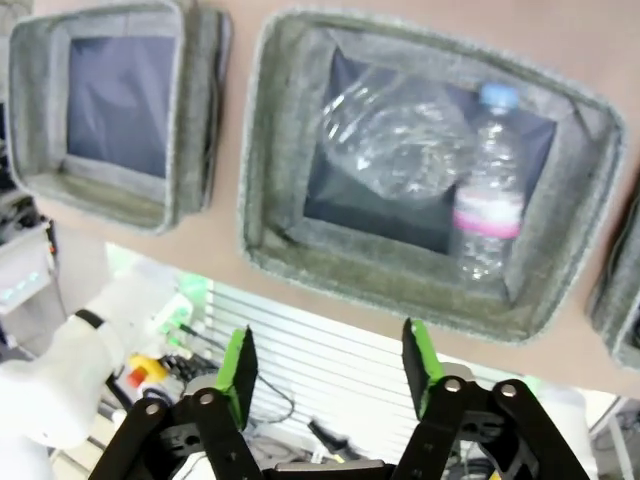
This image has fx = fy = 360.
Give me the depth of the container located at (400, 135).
About 0.285 meters.
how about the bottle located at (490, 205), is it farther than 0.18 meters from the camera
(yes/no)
yes
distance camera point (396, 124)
Point (396, 124) sits about 0.290 meters away.
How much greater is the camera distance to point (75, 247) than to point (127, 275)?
Approximately 1.224 meters.
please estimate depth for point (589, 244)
About 0.232 meters.
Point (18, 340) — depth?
I'd estimate 2.752 meters.
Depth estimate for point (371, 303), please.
0.303 meters from the camera.
